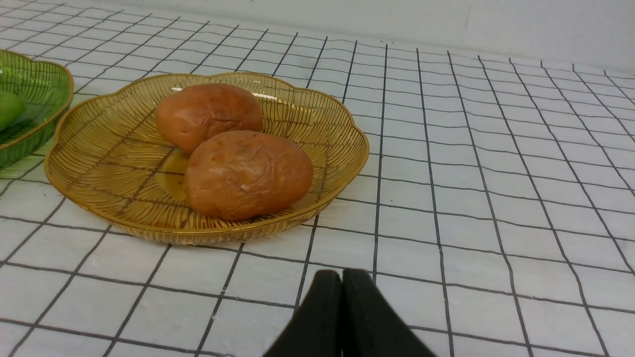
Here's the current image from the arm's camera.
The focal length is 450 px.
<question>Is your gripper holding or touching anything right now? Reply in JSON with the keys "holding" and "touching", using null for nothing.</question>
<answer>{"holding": null, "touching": null}</answer>
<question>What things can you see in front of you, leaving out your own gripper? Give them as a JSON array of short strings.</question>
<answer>["amber plate", "brown potato-like object", "brown potato-like object", "green plate", "green object", "white surface with a dark grid"]</answer>
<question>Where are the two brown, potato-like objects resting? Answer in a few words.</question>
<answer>In the amber basket-like plate</answer>
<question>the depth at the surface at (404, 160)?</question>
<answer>~0.445 meters.</answer>
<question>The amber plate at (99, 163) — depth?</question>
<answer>~0.387 meters.</answer>
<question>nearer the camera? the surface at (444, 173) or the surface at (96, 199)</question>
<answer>The surface at (96, 199).</answer>
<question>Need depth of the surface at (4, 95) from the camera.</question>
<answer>~0.413 meters.</answer>
